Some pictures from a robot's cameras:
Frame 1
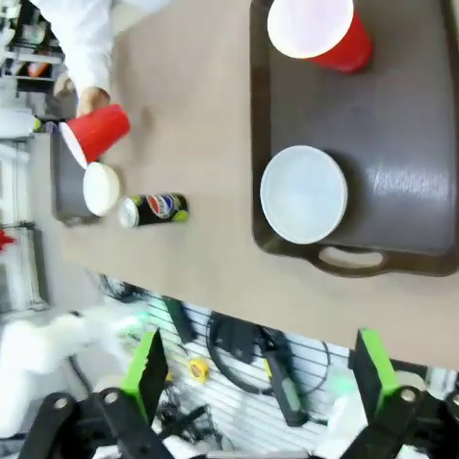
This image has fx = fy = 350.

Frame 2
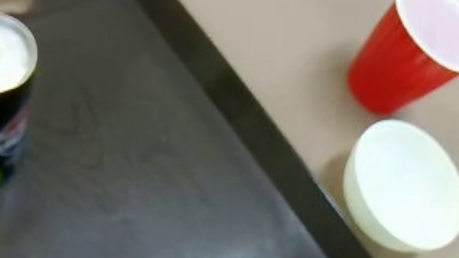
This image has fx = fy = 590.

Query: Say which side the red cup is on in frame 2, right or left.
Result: right
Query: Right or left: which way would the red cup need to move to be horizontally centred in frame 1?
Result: right
